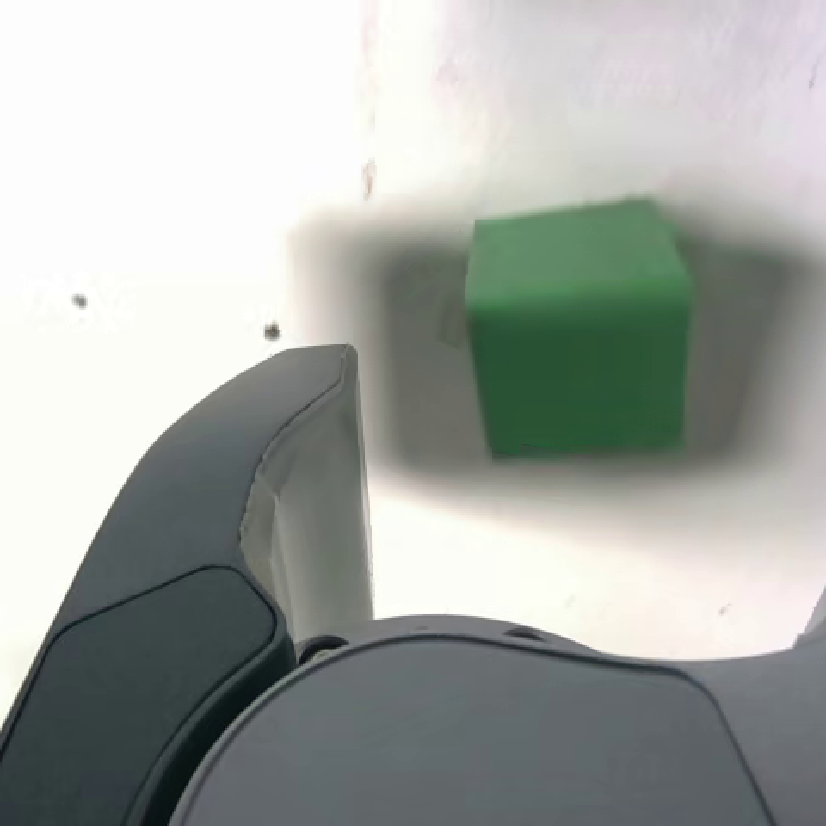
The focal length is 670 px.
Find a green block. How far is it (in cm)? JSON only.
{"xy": [579, 293], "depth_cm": 12.3}
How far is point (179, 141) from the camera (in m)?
0.16
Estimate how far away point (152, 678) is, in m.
0.07
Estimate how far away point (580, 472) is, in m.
0.20
